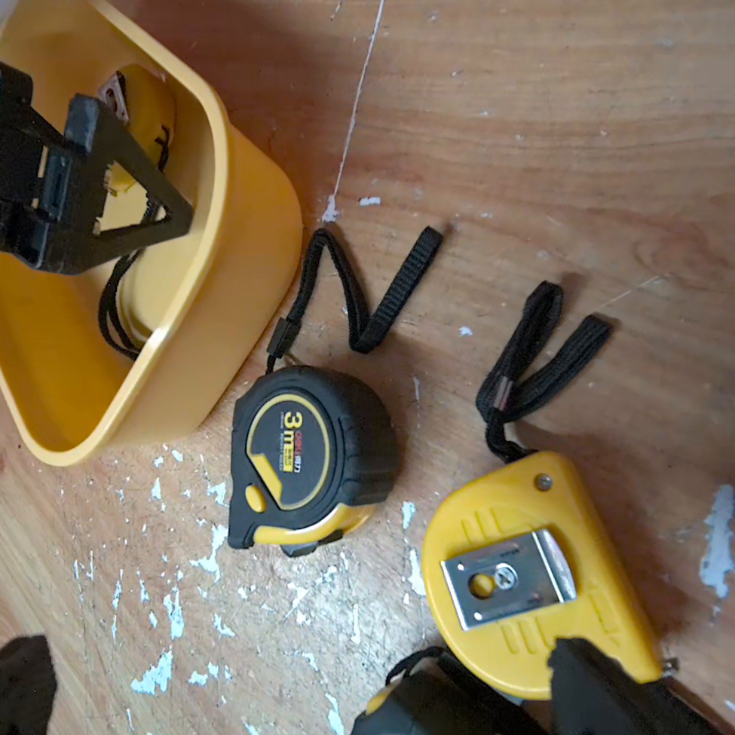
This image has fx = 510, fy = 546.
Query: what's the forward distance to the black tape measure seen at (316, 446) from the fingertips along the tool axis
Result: 85 millimeters
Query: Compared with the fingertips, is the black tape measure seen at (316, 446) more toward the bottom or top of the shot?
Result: top
